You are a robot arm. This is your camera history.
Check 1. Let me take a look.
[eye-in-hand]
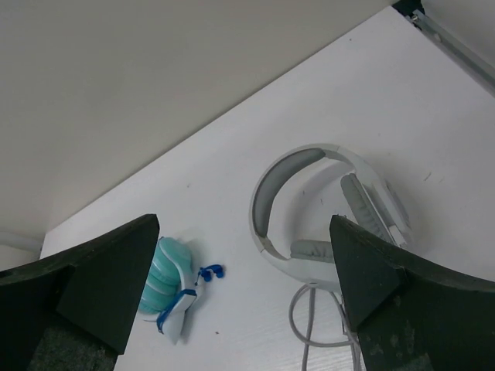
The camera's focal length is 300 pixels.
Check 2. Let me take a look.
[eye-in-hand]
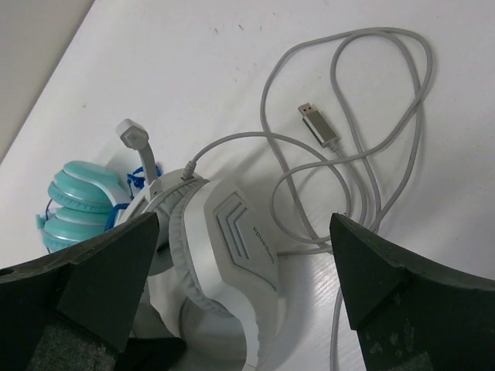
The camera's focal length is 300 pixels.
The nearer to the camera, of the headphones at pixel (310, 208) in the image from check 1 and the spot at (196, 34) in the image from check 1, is the headphones at pixel (310, 208) in the image from check 1.
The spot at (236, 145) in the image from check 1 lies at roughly 64 centimeters from the camera.
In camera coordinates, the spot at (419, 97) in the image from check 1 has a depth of 46 centimeters.
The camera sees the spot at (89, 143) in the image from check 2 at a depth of 49 centimeters.
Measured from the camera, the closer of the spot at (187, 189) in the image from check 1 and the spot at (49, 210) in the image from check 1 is the spot at (187, 189) in the image from check 1.
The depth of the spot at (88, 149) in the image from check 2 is 48 centimeters.
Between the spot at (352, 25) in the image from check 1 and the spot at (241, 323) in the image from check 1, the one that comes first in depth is the spot at (241, 323) in the image from check 1.
